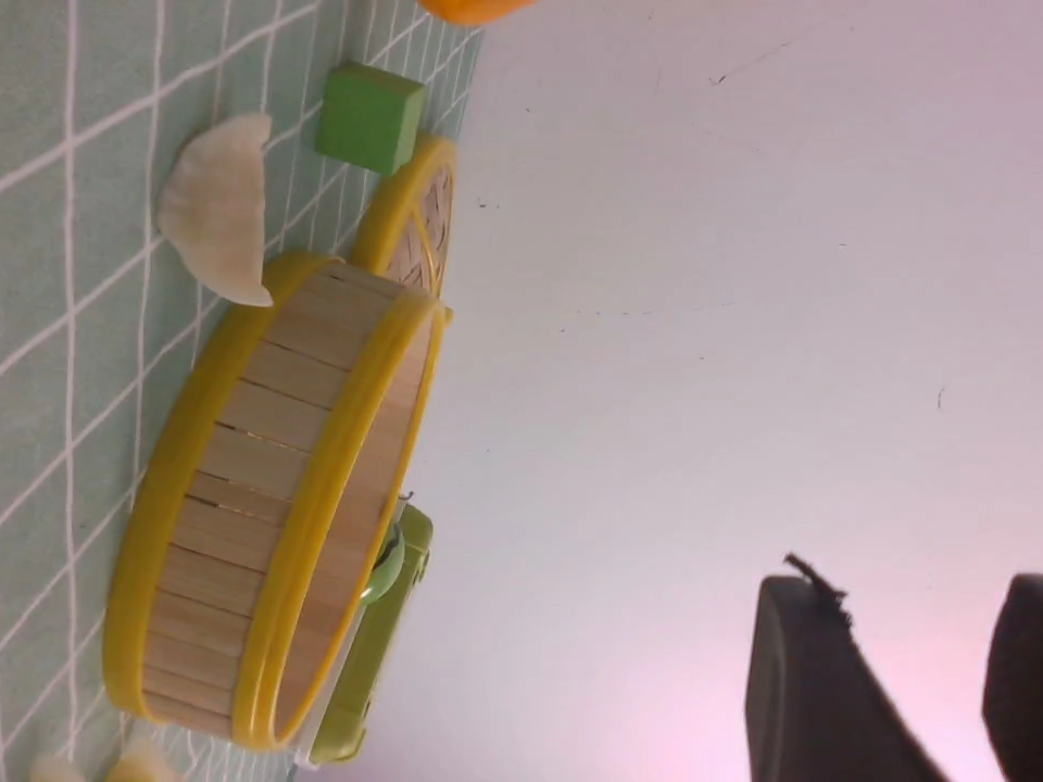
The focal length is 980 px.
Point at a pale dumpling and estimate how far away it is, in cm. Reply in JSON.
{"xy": [214, 188], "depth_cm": 31.0}
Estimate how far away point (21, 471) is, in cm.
26.6
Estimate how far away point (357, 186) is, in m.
0.540
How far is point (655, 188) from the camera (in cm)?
76.3
